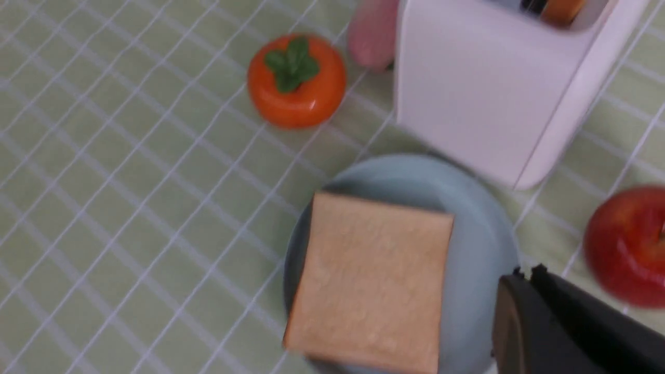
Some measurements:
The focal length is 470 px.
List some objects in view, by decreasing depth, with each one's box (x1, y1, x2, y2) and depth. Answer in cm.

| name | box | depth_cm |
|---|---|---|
| pink object | [347, 0, 399, 71] | 40.5 |
| blue-gray plate | [284, 155, 519, 374] | 38.9 |
| bread slice | [283, 192, 454, 374] | 36.1 |
| red apple | [583, 185, 665, 308] | 31.6 |
| white toaster | [394, 0, 647, 190] | 29.8 |

